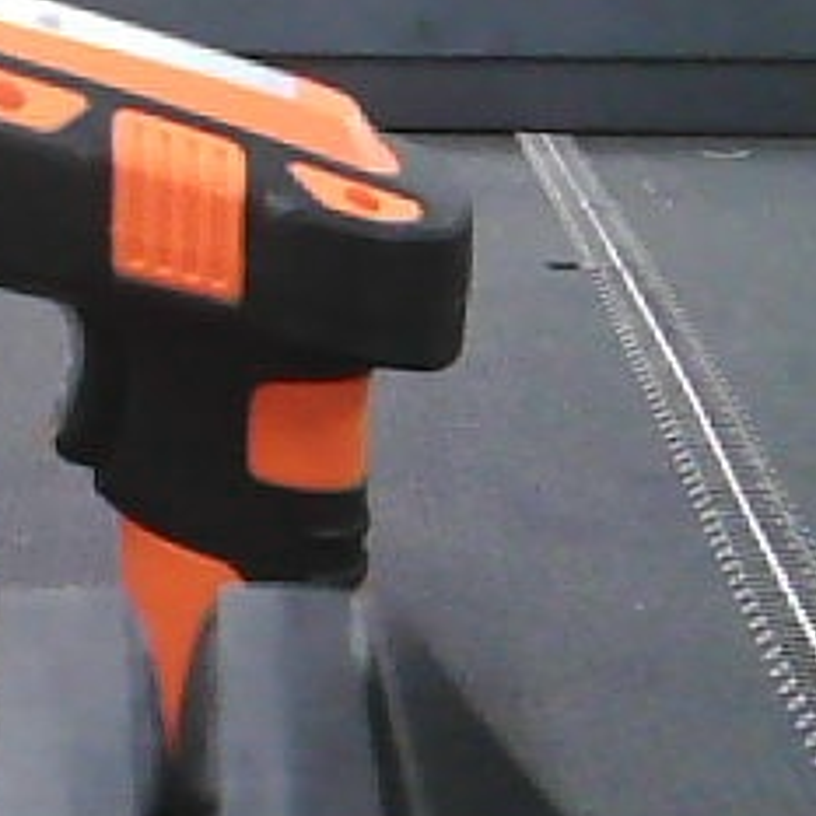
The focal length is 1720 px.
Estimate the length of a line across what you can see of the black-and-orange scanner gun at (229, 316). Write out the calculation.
Physical span ≈ 10.8 cm
Endpoints: (44, 2), (363, 541)
Span in the image = sqrt((363 - 44)^2 + (541 - 2)^2) = 626 px
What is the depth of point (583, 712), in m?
0.411
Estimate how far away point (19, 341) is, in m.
0.628
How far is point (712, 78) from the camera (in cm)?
88.3
